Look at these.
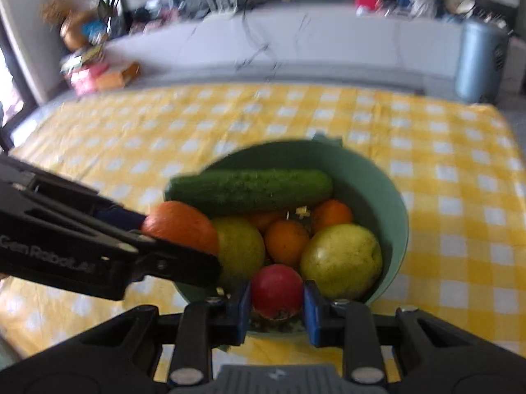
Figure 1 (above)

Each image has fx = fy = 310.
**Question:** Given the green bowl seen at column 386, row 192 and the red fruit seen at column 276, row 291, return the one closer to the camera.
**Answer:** the red fruit

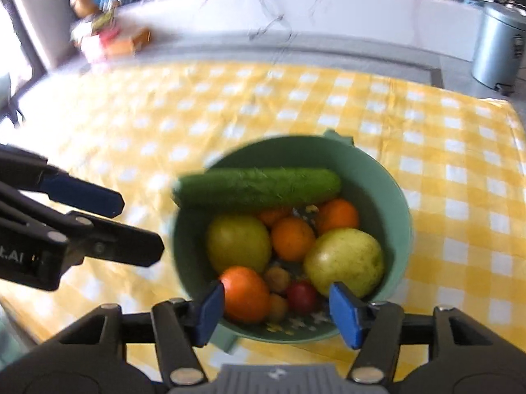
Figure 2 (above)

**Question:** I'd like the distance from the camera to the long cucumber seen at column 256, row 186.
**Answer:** approx. 0.255 m

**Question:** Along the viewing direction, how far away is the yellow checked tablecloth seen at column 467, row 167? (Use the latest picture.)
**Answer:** approx. 0.352 m

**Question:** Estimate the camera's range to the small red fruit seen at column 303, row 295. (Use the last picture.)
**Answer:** approx. 0.262 m

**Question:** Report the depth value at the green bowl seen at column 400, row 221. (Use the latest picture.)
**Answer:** approx. 0.240 m

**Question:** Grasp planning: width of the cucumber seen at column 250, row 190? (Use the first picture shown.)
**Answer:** approx. 0.039 m

